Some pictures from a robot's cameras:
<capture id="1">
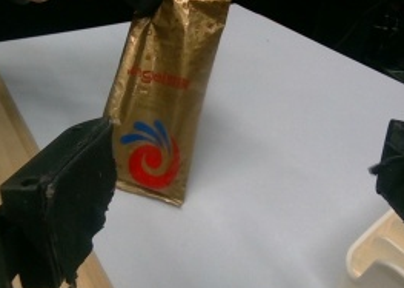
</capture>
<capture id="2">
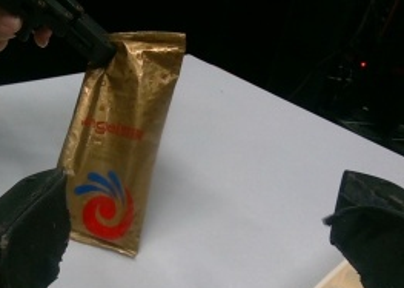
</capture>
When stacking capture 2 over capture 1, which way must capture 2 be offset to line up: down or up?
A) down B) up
B
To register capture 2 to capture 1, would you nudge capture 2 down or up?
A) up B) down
A
